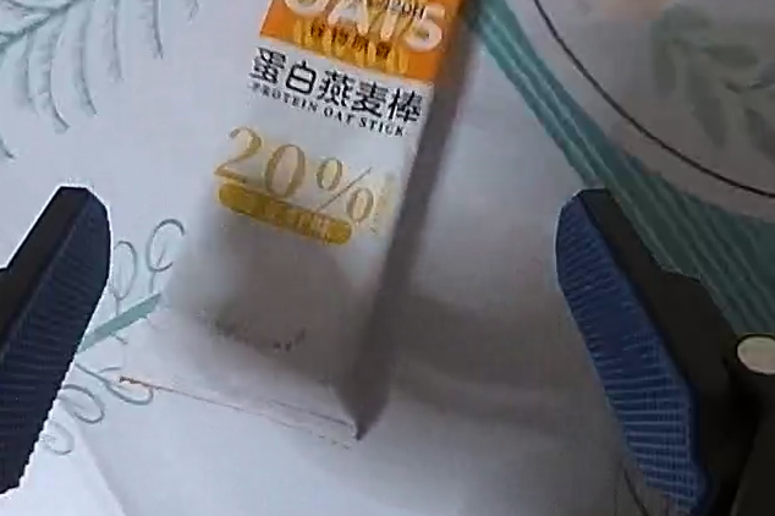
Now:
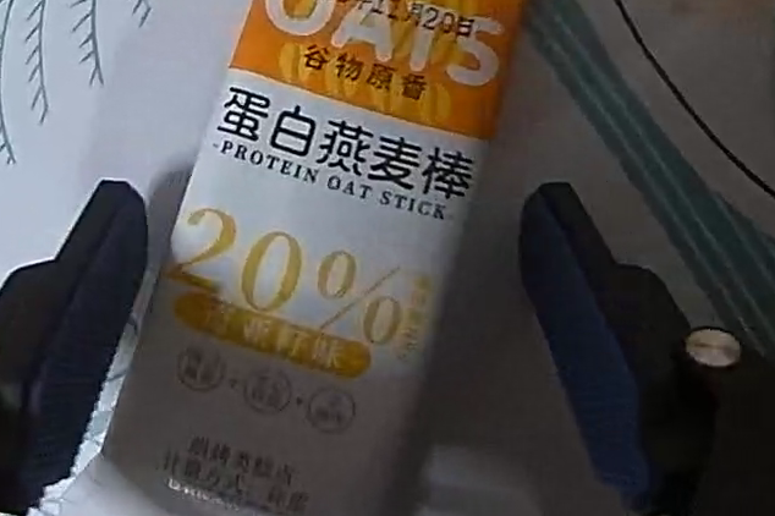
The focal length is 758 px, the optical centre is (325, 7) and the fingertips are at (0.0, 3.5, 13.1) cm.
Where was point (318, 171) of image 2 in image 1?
[317, 104]
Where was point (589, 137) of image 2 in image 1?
[513, 95]
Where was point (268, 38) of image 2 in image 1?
[284, 16]
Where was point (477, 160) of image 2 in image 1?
[426, 97]
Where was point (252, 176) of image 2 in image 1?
[273, 106]
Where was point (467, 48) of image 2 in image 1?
[420, 25]
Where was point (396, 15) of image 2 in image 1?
[372, 3]
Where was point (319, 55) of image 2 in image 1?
[319, 28]
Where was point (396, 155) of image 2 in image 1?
[370, 94]
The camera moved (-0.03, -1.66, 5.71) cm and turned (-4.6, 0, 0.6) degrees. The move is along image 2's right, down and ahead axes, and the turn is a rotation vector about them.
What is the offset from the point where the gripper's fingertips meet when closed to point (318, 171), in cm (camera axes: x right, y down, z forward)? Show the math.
In image 1: (317, 104)
Lens distortion: small
Without the rotation = (317, 104) rotated by (4.6, 0, -0.6) degrees = (318, 43)
Shift in y = 43 − 171 = -128 px
Pixels from centre = 43 − 7 = 36 px
Depth = (focal length × move down − pixels from centre × move ahead) ÷ shift = (758 × (-1.66) − 36 × 5.71) ÷ (-128) = (-1258.28 − 205.56) ÷ (-128) = -1463.84 ÷ (-128) = 11.4 cm
Right of the camera = (x − centre x) × depth ÷ focal length = (318 − 325) × 11.4 ÷ 758 = -0.1 cm
Down from the camera = (y − centre y) × depth ÷ focal length = (171 − 7) × 11.4 ÷ 758 = 2.5 cm
From the fingertips = (right, down, depth) − fingertips = (-0.1, 2.5, 11.4) − (0.0, 3.5, 13.1) = (-0.1, -1.0, -1.7) cm
Would closing now pinch that exact spot? maybe
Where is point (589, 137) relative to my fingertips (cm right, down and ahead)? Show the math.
In image 1: (513, 95)
Lens distortion: noticeable, but triangulation still works here
Without the rotation = (513, 95) rotated by (4.6, 0, -0.6) degrees = (512, 32)
Shift in y = 32 − 137 = -105 px
Pixels from centre = 32 − 7 = 25 px
Depth = (focal length × move down − pixels from centre × move ahead) ÷ shift = (758 × (-1.66) − 25 × 5.71) ÷ (-105) = (-1258.28 − 142.75) ÷ (-105) = -1401.03 ÷ (-105) = 13.3 cm
Right of the camera ≈ 4.9 cm
Down from the camera ≈ 2.4 cm
From the fingertips = (right, down, depth) − fingertips = (4.9, 2.4, 13.3) − (0.0, 3.5, 13.1) = (4.9, -1.1, 0.2) cm
Would closing now pinch that exact spot? maybe
